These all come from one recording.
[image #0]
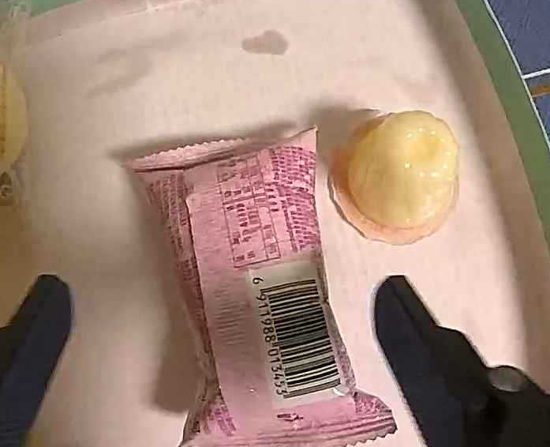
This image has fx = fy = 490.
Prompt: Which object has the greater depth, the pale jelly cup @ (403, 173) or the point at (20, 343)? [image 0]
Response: The pale jelly cup @ (403, 173)

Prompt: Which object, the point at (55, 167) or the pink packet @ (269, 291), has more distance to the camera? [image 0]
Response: The point at (55, 167)

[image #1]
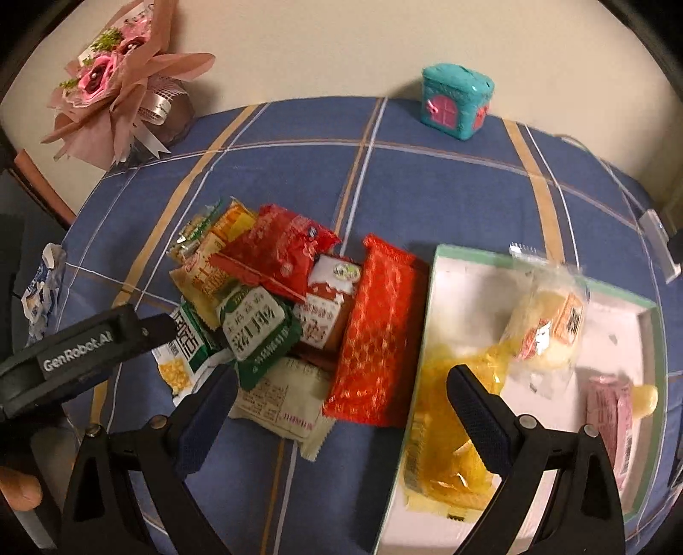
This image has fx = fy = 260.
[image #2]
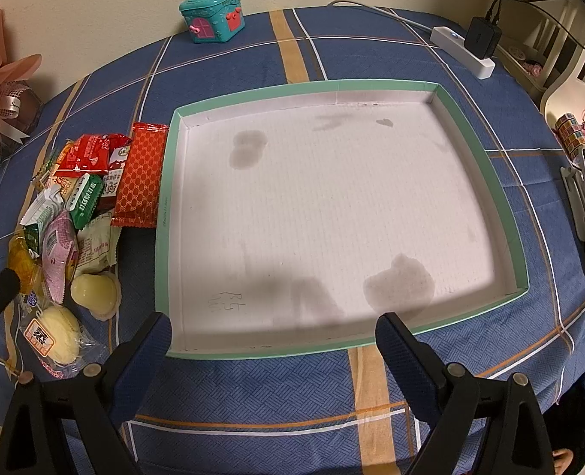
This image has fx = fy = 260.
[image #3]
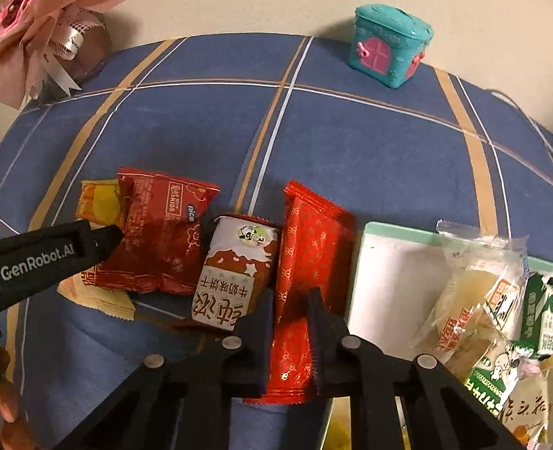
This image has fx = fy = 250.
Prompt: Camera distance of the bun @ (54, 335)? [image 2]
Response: ~14.7 centimetres

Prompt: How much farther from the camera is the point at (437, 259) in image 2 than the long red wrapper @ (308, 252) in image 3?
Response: 5.8 centimetres

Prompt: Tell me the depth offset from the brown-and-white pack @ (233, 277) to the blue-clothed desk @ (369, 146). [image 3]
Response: ~6.3 centimetres

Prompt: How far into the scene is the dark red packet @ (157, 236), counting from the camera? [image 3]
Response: ~13.0 centimetres

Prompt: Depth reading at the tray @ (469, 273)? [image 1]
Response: ~18.3 centimetres

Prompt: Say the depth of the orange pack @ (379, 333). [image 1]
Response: ~15.6 centimetres

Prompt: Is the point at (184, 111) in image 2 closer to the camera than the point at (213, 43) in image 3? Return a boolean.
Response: True

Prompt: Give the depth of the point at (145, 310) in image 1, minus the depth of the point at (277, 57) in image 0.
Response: 3.0 centimetres

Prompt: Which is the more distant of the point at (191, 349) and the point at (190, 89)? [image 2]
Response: The point at (190, 89)

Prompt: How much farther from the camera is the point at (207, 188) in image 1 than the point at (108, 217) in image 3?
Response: 13.7 centimetres

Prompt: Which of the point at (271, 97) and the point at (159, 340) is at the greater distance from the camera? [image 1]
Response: The point at (271, 97)

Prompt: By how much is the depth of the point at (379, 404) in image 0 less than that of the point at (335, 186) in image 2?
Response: 8.3 centimetres

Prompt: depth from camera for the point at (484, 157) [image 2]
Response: ~19.2 centimetres

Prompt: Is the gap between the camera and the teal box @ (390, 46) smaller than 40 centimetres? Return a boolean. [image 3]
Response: True

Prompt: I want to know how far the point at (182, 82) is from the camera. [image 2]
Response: ~28.6 centimetres

